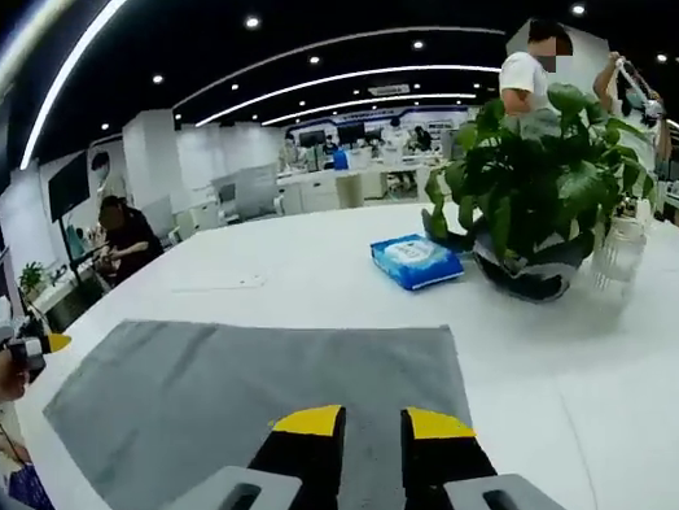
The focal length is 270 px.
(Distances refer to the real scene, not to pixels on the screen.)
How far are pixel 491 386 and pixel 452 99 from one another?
6.288m

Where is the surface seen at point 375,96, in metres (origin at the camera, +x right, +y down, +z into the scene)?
(0.675, -3.469, 5.224)

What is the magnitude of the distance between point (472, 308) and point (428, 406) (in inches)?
7.12

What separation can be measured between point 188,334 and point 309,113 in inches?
246.38

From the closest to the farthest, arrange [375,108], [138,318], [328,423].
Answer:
[328,423]
[138,318]
[375,108]

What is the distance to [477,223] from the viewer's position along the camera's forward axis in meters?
0.365

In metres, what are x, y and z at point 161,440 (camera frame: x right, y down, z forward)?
(-0.208, 0.195, 0.204)

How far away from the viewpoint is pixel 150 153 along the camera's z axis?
10.365 ft

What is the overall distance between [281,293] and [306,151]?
5.669 meters

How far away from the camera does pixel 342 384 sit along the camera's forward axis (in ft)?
0.866

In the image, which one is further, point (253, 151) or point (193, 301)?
point (253, 151)

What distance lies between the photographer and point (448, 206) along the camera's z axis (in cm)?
89.8

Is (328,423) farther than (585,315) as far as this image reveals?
No

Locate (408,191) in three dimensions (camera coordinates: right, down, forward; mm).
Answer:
(1134, -1076, 4389)

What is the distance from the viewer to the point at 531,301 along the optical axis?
0.325 meters

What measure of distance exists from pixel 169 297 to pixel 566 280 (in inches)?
31.15

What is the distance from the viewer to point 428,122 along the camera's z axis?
16.728 feet

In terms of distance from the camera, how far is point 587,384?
0.169m

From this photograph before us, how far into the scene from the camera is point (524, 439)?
0.151 meters

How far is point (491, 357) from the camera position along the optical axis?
25.3 centimetres

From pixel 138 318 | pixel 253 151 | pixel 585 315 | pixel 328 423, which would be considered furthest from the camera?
pixel 253 151

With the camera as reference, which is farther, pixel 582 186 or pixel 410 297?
pixel 410 297

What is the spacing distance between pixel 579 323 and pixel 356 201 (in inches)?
123.53
